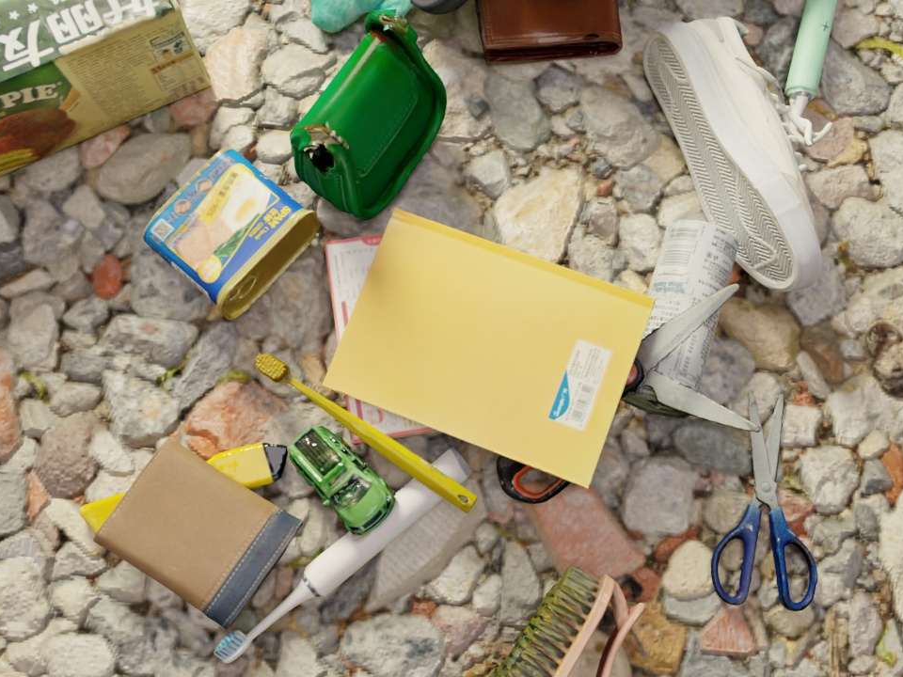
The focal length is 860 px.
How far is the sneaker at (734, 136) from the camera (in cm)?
68.7
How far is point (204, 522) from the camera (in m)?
0.591
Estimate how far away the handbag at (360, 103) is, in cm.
64.0
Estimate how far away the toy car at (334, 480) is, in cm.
62.4
